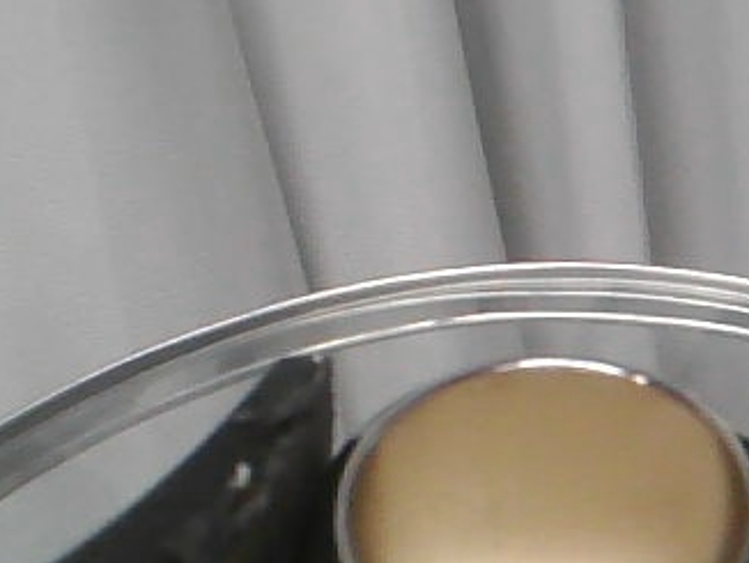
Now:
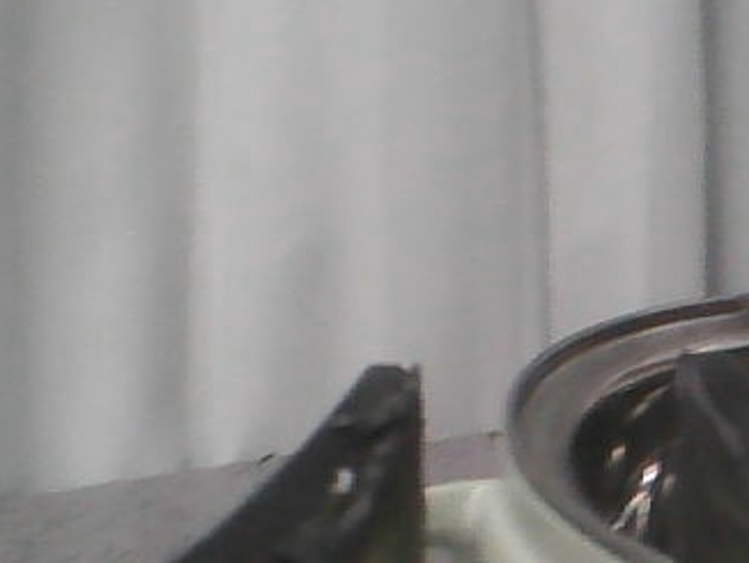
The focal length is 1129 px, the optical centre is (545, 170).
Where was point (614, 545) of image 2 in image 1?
moved
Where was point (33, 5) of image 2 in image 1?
out of view
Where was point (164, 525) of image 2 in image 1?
out of view
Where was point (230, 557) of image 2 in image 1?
on the gripper
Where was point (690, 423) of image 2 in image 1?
on the gripper
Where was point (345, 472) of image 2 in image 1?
on the gripper
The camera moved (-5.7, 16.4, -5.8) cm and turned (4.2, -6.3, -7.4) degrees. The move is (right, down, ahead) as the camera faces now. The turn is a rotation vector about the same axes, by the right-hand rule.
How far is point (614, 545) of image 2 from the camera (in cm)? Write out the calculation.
Match in image 1: it moved, so can't triangulate
Estimated depth ≈ 21.7 cm
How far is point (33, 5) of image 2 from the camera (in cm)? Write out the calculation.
Match in image 1: out of view, so can't triangulate
Estimated depth ≈ 56.3 cm
